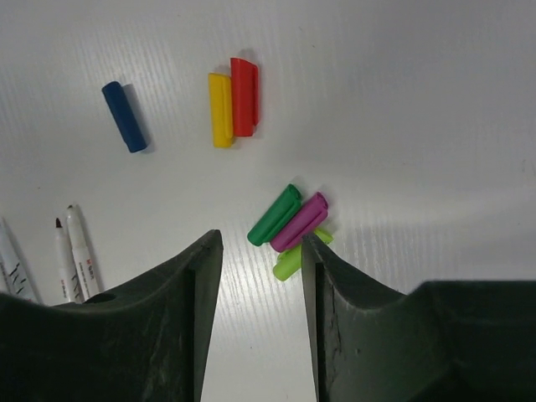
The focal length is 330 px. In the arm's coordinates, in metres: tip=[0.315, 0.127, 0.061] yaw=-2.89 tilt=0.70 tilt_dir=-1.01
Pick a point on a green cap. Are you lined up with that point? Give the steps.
Green cap: at (287, 204)
Spot straight below the gripper: (286, 212)
Gap right in the image ≈ 0.000 m
Gap up in the image ≈ 0.005 m
Image right, in the arm's axes = (cos(yaw), sin(yaw)) = (cos(-2.89), sin(-2.89)) = (-0.969, -0.249)
Image up, in the arm's axes = (-sin(yaw), cos(yaw)) = (0.249, -0.969)
Move = gap right × image right + gap up × image up = 0.000 × (-0.969, -0.249) + 0.005 × (0.249, -0.969) = (0.001, -0.005) m
Target = tip + move = (0.315, 0.127) + (0.001, -0.005) = (0.316, 0.122) m
Length of the move = √(0.001² + (-0.005)²) = 0.005 m
Lined up (within 0.02 m)? 0.005 < 0.02, so yes
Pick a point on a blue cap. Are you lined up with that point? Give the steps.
Blue cap: at (114, 92)
Spot straight below the gripper: (286, 212)
Gap right in the image ≈ -0.106 m
Gap up in the image ≈ 0.067 m
Image right, in the arm's axes = (cos(yaw), sin(yaw)) = (cos(-2.89), sin(-2.89)) = (-0.969, -0.249)
Image up, in the arm's axes = (-sin(yaw), cos(yaw)) = (0.249, -0.969)
Move = gap right × image right + gap up × image up = -0.106 × (-0.969, -0.249) + 0.067 × (0.249, -0.969) = (0.119, -0.039) m
Target = tip + move = (0.315, 0.127) + (0.119, -0.039) = (0.434, 0.088) m
Length of the move = √(0.119² + (-0.039)²) = 0.125 m
Lined up (within 0.02 m)? 0.125 ≥ 0.02, so no
